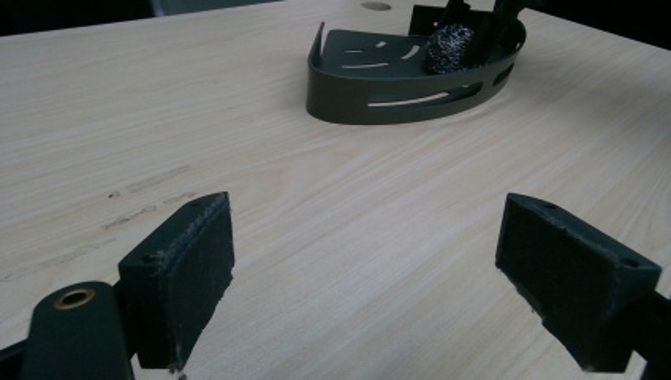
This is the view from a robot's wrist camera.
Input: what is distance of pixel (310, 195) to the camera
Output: About 21.9cm.
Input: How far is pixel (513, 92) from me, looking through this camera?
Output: About 34.5cm.
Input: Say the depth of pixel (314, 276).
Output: About 17.6cm.
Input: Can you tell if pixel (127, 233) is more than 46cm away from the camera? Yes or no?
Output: No.
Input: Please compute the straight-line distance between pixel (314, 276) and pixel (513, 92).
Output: About 29.2cm.
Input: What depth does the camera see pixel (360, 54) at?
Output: About 38.5cm.
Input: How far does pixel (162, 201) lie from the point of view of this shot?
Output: About 20.6cm.
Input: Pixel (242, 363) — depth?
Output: About 14.3cm.
